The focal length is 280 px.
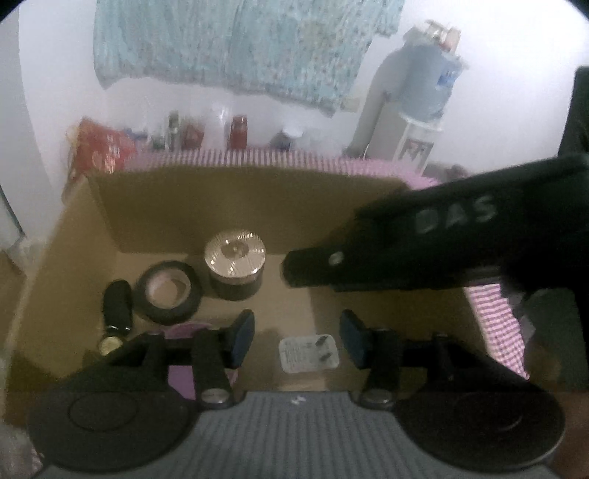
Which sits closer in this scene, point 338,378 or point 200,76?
point 338,378

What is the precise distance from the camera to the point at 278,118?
1.219 metres

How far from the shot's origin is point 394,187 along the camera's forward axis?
0.262 m

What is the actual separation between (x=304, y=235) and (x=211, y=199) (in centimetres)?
10.6

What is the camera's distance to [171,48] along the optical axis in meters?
0.828

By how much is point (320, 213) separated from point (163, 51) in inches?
44.79

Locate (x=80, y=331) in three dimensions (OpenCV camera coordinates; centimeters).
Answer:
(-18.5, 7.1, 16.4)

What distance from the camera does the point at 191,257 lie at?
11.23 inches

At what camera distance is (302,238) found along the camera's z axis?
29.5 centimetres

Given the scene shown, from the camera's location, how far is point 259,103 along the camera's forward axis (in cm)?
114.2

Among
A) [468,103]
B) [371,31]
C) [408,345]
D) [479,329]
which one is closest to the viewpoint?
[408,345]

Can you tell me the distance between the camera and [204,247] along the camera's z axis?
0.282 m

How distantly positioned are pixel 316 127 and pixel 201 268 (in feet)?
3.975

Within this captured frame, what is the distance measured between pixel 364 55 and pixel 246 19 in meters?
0.571

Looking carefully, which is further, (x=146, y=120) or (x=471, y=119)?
(x=471, y=119)

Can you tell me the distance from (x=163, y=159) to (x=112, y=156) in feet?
1.654

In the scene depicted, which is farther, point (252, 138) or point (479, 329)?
point (252, 138)

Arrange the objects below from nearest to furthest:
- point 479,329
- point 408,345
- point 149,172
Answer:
point 408,345 → point 479,329 → point 149,172

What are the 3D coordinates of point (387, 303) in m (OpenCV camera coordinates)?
(0.093, 0.061, 0.278)

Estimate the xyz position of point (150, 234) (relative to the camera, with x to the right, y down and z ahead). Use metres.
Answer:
(-0.157, -0.013, 0.253)

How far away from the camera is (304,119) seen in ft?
4.120

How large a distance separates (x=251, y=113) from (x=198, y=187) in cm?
111.6

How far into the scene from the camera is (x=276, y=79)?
3.497ft
